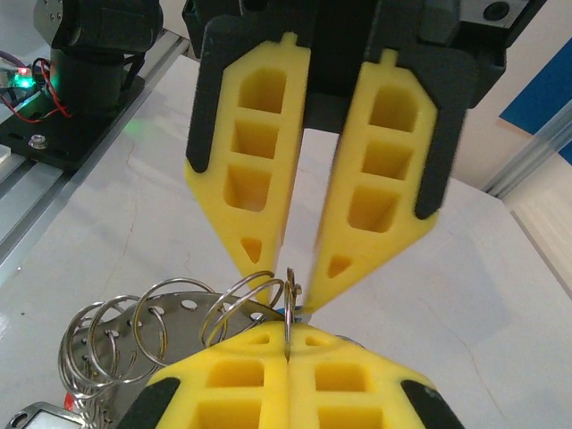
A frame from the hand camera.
**Can you tell me which is farther away, point 75,48 or point 368,239? Answer in JSON.**
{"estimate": "point 75,48"}

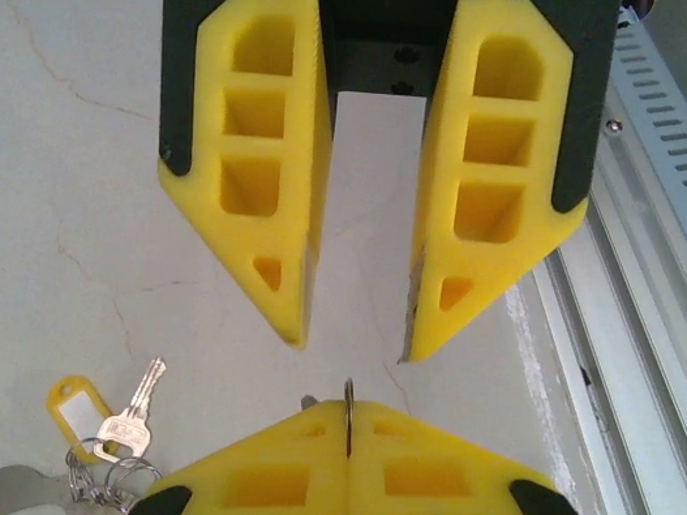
**Can you tell me which is farther away, point 553,463 or point 645,256? Answer in JSON.**
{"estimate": "point 645,256"}

